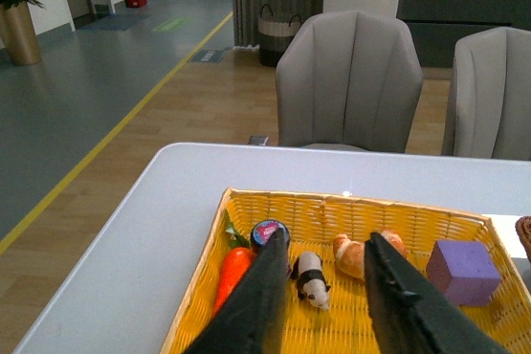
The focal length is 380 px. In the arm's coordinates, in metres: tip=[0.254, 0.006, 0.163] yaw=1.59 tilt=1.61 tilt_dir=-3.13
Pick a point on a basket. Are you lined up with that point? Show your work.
Basket: at (330, 348)
Where the gripper would land if lowered straight down: below the image
Gap right in the image ~ 0.050 m
Gap up in the image ~ 0.196 m
Image right, in the arm's axes = (cos(yaw), sin(yaw)) = (cos(1.59), sin(1.59)) = (-0.019, 1.000)
Image up, in the arm's axes = (-sin(yaw), cos(yaw)) = (-1.000, -0.019)
Move = gap right * image right + gap up * image up = 0.050 * (-0.019, 1.000) + 0.196 * (-1.000, -0.019) = (-0.197, 0.046) m
Goal = tip + move = (0.254, 0.006) + (-0.197, 0.046) = (0.057, 0.052) m
Length of the move = sqrt((-0.197)**2 + 0.046**2) = 0.202 m
Lined up (within 0.02 m)? 0.202 >= 0.02, so no
